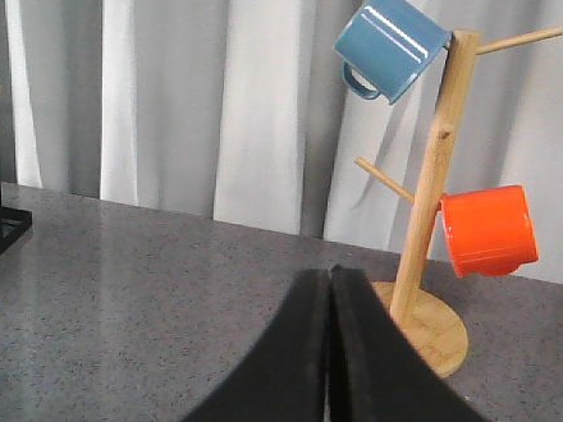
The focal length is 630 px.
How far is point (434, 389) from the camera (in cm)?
7.4
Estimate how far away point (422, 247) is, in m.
0.555
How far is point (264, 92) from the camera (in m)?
0.680
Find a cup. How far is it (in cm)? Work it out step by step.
Pixel: (389, 40)
Opposite edges: (349, 20), (417, 74)
Size in pixels = √((417 − 349)² + (74 − 20)²) = 87 px
True size ≈ 6.6 cm
Distance = focal length × true size / size in pixels = 630 × 6.6 / 87 = 47.8 cm
